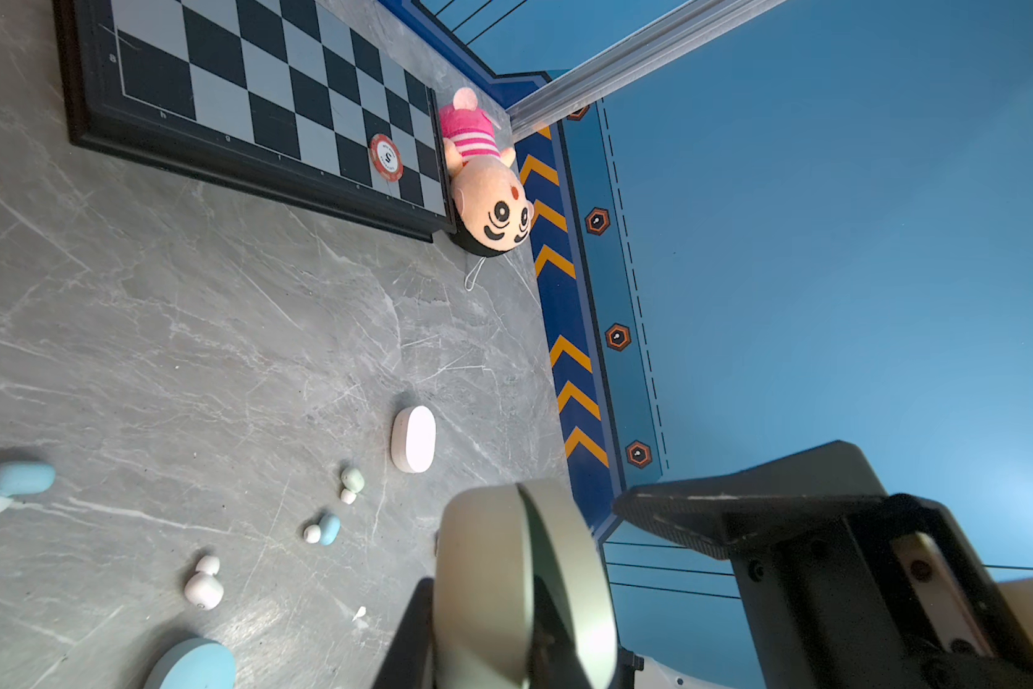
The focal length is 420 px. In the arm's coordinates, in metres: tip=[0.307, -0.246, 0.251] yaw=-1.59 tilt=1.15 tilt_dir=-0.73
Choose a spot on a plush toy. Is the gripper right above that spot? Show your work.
Plush toy: at (492, 204)
Where the gripper would land: (104, 547)
Offset right in the image: about 0.262 m
Offset up in the image: about 0.327 m
Image right, in the arm's axes = (cos(yaw), sin(yaw)) = (cos(-1.59), sin(-1.59)) = (-0.019, -1.000)
Image up, in the arm's axes = (-sin(yaw), cos(yaw)) = (1.000, -0.019)
Move = offset right * image right + offset up * image up = 0.262 * (-0.019, -1.000) + 0.327 * (1.000, -0.019) = (0.322, -0.268) m
Target = tip + move = (0.307, -0.246) + (0.322, -0.268) = (0.629, -0.514) m
Length of the move = sqrt(0.322^2 + (-0.268)^2) = 0.419 m
Lined up (within 0.02 m)? 0.419 >= 0.02, so no
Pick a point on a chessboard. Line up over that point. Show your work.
Chessboard: at (241, 94)
Where the gripper would land: (104, 547)
Offset right in the image: about 0.007 m
Offset up in the image: about 0.270 m
Image right, in the arm's axes = (cos(yaw), sin(yaw)) = (cos(-1.59), sin(-1.59)) = (-0.019, -1.000)
Image up, in the arm's axes = (-sin(yaw), cos(yaw)) = (1.000, -0.019)
Move = offset right * image right + offset up * image up = 0.007 * (-0.019, -1.000) + 0.270 * (1.000, -0.019) = (0.270, -0.012) m
Target = tip + move = (0.307, -0.246) + (0.270, -0.012) = (0.577, -0.258) m
Length of the move = sqrt(0.270^2 + (-0.012)^2) = 0.270 m
Lined up already (within 0.02 m)? 0.270 >= 0.02, so no
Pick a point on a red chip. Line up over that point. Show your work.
Red chip: at (385, 156)
Where the gripper would land: (104, 547)
Offset right in the image: about 0.130 m
Offset up in the image: about 0.312 m
Image right, in the arm's axes = (cos(yaw), sin(yaw)) = (cos(-1.59), sin(-1.59)) = (-0.019, -1.000)
Image up, in the arm's axes = (-sin(yaw), cos(yaw)) = (1.000, -0.019)
Move = offset right * image right + offset up * image up = 0.130 * (-0.019, -1.000) + 0.312 * (1.000, -0.019) = (0.310, -0.136) m
Target = tip + move = (0.307, -0.246) + (0.310, -0.136) = (0.617, -0.382) m
Length of the move = sqrt(0.310^2 + (-0.136)^2) = 0.339 m
Lined up already (within 0.02 m)? 0.339 >= 0.02, so no
